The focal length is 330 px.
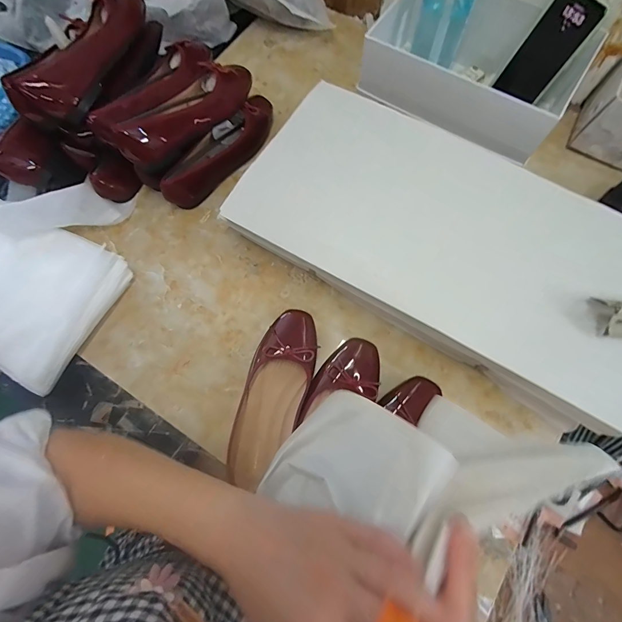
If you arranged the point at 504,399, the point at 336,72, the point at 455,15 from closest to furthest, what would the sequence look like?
the point at 504,399
the point at 455,15
the point at 336,72

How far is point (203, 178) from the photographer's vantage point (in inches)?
20.41

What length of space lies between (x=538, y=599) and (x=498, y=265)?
0.407m

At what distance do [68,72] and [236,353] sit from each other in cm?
44.2

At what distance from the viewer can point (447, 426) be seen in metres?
0.374

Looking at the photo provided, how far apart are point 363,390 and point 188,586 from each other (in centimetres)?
24.9

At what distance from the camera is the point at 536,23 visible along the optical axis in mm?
496

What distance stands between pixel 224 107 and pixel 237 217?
0.179 meters

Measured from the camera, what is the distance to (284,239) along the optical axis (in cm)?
50.0

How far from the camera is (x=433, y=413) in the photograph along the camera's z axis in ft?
1.268

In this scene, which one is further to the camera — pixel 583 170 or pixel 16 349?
pixel 583 170

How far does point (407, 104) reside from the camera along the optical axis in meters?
0.597

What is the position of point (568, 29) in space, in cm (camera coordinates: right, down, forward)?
(37.6, -41.1, 48.4)

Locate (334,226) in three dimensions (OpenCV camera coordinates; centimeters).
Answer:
(3.6, -13.0, 50.5)

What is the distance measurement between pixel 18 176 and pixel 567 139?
889 mm

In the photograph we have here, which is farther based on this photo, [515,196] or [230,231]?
[230,231]

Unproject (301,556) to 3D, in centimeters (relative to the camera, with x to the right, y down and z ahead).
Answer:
(-0.6, 15.5, 20.8)

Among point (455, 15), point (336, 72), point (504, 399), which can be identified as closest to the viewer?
point (504, 399)

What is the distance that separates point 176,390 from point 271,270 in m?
0.217

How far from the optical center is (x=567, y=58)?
0.503 m

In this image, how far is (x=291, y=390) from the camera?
0.435m

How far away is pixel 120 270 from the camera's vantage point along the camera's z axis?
1.518 feet

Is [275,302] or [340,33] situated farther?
[340,33]
